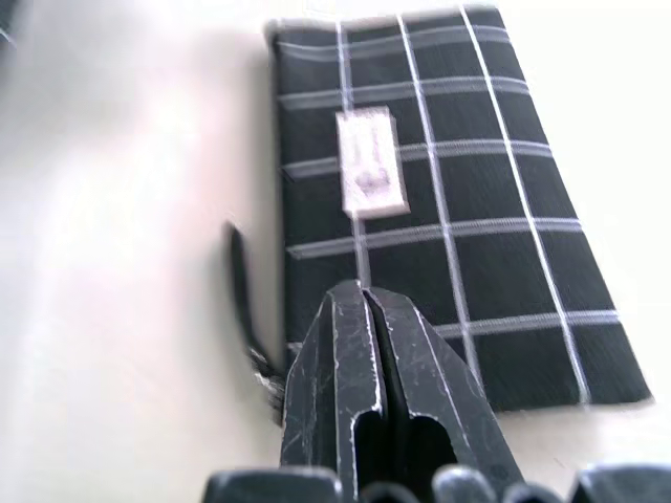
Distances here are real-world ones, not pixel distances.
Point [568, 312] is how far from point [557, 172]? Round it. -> approx. 3 inches
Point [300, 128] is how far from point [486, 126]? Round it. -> approx. 3 inches
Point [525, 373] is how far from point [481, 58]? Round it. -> approx. 6 inches
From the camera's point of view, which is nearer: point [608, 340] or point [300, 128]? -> point [608, 340]
